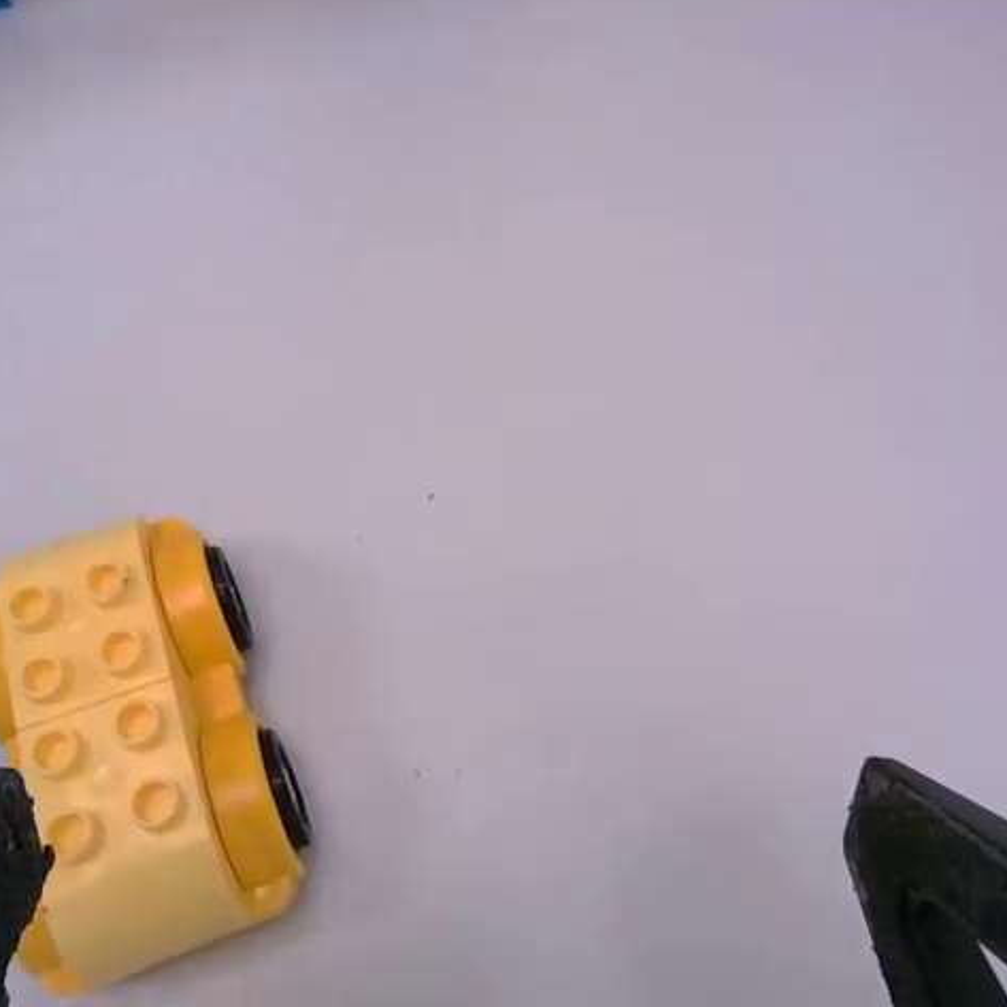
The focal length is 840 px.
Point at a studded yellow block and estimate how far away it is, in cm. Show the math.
Pixel: (101, 646)
Edge pixels: (60, 544), (183, 951)
Apparent span = √((183 − 60)² + (951 − 544)²) = 425 px
Real span ≈ 8.9 cm
Depth = focal length × real span / apparent span = 840 × 8.9 / 425 = 17.6 cm
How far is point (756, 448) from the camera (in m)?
0.241
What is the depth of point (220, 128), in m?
0.306
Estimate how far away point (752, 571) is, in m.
0.222
